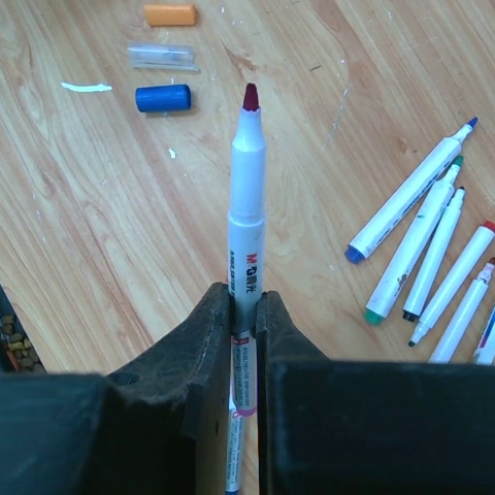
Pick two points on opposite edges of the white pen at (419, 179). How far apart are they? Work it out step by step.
True size ≈ 11.3 cm
Endpoints: (349, 260), (475, 117)
Size in the image = √((475 − 349)² + (260 − 117)²) = 191 px
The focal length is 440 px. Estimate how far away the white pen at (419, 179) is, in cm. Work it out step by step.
Distance from the camera = focal length × true size / size in the image = 440 × 11.3 / 191 = 26.0 cm
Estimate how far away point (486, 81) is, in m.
0.267
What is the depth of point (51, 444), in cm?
3.2
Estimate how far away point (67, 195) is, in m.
0.279
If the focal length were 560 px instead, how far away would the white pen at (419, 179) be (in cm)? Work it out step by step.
Distance from the camera = focal length × true size / size in the image = 560 × 11.3 / 191 = 33.1 cm
